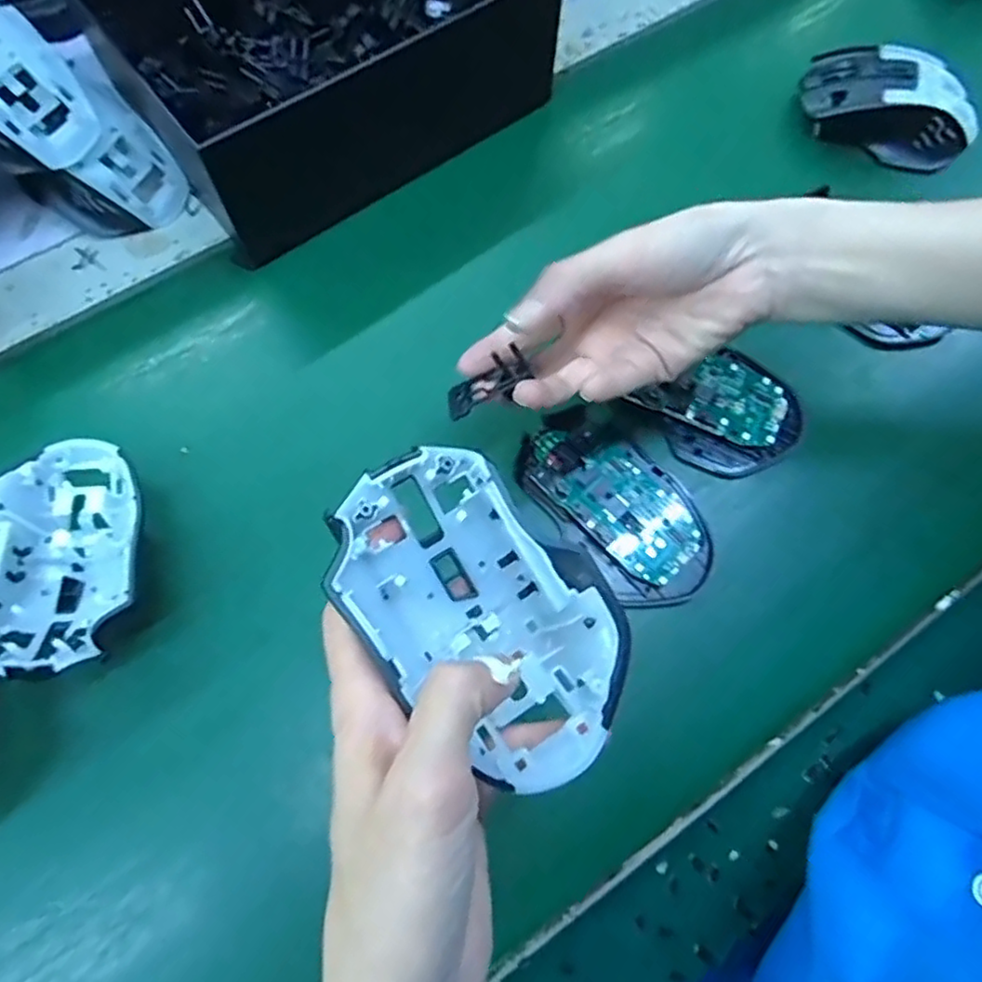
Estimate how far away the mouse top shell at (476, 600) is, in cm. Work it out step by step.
Endpoints: (351, 488), (604, 746)
Physical size ≈ 12.2 cm
Size in pixels = √((604 − 351)² + (746 − 488)²) = 361 px
Focal length ≈ 660 px
Depth = focal length × physical size ÷ size in pixels = 660 × 12.2 ÷ 361 = 22.3 cm
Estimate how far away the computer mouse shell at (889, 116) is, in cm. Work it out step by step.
Endpoints: (808, 66), (977, 137)
Physical size ≈ 11.7 cm
Size in pixels = √((977 − 808)² + (137 − 66)²) = 183 px
Depth = focal length × physical size ÷ size in pixels = 660 × 11.7 ÷ 183 = 42.2 cm
